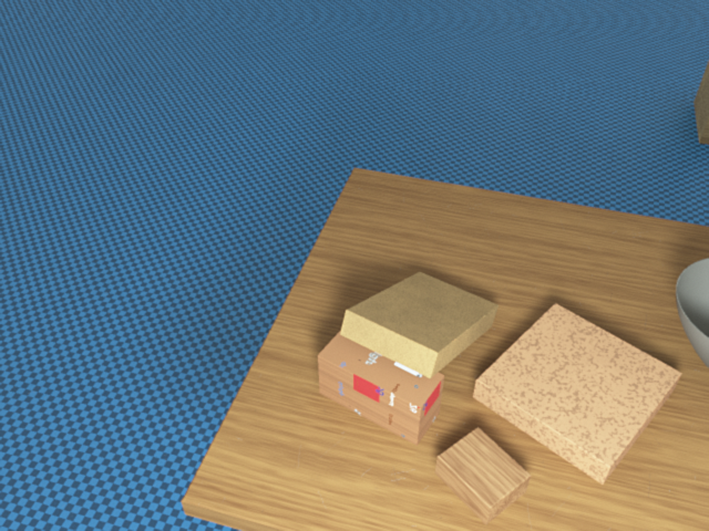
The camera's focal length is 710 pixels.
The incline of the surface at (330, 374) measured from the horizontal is 90°.
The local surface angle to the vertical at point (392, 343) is 23°.
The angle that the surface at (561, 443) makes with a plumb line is 1°.
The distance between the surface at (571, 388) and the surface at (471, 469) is 161 mm.
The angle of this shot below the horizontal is 42°.
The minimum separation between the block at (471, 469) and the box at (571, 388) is 51 mm.
